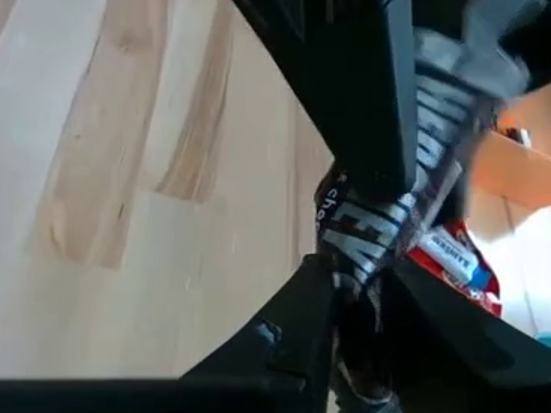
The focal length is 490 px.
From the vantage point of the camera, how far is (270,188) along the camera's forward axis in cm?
31.4

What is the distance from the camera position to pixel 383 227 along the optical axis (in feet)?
0.316

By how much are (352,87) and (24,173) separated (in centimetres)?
20.7

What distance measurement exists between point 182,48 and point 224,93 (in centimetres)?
4.1

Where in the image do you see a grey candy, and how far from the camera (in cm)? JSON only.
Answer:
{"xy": [371, 223], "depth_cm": 9.7}

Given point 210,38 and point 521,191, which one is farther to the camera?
point 521,191

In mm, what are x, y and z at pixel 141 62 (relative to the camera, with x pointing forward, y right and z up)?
(311, -82, 90)

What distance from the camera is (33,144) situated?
0.851 ft

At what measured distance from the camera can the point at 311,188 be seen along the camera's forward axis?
0.328 metres

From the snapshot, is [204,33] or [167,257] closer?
[167,257]

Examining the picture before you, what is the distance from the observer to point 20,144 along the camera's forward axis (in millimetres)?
256

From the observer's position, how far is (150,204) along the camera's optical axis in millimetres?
273

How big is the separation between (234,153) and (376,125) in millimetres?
223

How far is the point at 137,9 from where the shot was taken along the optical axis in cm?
32.8

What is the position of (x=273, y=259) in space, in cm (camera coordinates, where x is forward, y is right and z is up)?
(29.3, 0.0, -3.1)

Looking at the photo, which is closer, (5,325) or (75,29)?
(5,325)

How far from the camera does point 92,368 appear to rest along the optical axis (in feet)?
0.747

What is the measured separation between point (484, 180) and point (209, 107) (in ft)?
0.772
